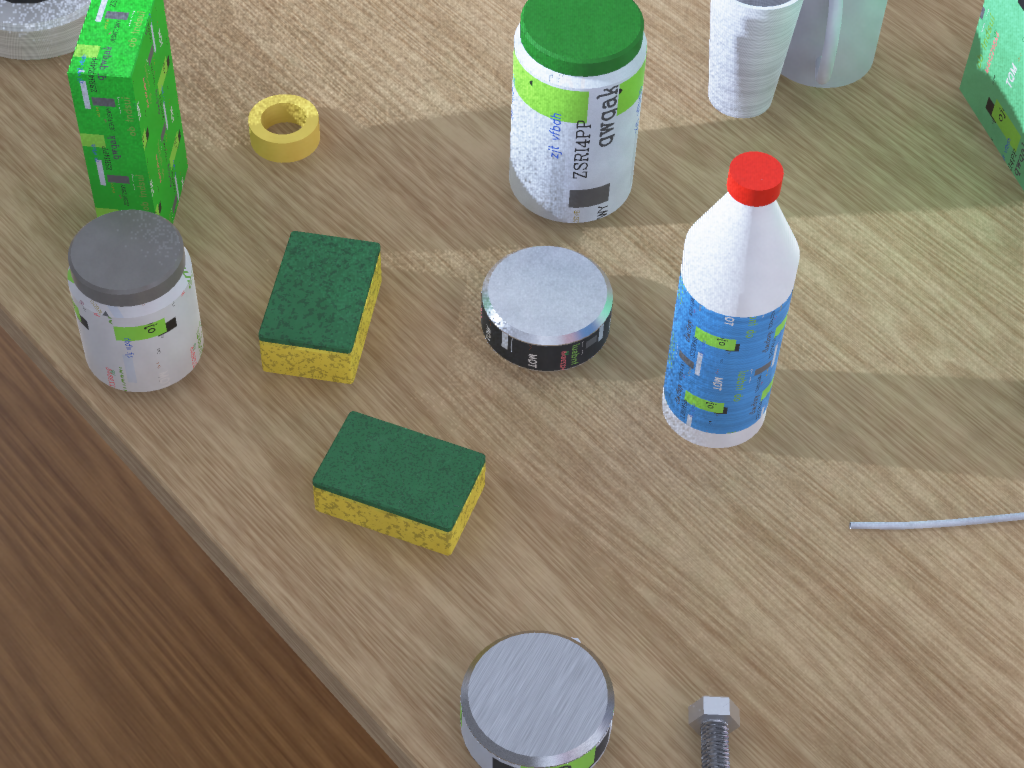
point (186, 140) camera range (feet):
4.4
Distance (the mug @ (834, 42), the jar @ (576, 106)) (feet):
0.7
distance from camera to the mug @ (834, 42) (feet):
4.4
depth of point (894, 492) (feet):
3.9
